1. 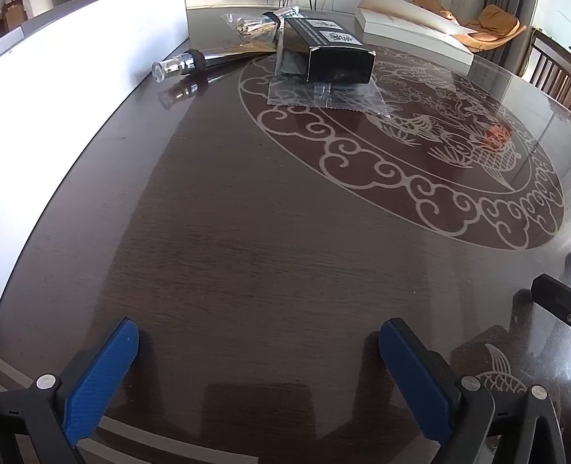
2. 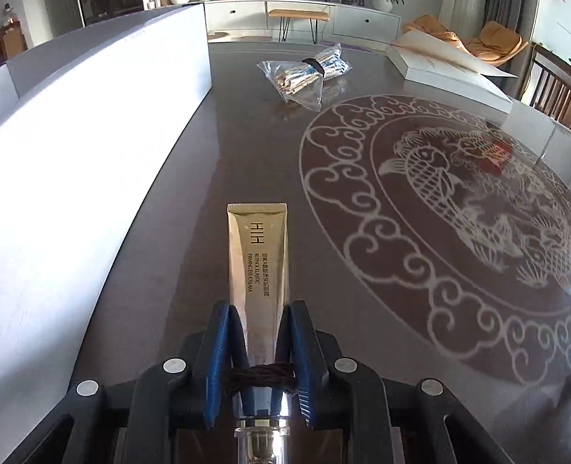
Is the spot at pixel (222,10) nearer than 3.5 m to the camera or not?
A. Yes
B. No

A

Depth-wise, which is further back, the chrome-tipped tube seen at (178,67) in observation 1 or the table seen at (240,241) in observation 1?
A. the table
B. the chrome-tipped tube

B

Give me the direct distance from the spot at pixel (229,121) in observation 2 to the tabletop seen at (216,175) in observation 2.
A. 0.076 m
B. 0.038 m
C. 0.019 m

A

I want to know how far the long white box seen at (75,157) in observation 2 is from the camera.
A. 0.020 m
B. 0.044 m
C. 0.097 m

C

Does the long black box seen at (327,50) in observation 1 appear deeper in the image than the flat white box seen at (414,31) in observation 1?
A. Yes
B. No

B

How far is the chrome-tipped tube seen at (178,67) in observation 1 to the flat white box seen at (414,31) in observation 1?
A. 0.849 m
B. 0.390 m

B

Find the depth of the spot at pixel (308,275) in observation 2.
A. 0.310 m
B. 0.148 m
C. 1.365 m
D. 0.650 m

B

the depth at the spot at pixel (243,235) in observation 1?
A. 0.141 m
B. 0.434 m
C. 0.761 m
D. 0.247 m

A

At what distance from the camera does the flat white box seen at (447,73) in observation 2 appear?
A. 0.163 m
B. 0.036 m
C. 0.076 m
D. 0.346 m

D

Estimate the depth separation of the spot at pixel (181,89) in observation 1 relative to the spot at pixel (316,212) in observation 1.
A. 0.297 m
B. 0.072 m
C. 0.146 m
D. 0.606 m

B

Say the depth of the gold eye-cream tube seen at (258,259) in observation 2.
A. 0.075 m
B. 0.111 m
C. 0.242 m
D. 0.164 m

B

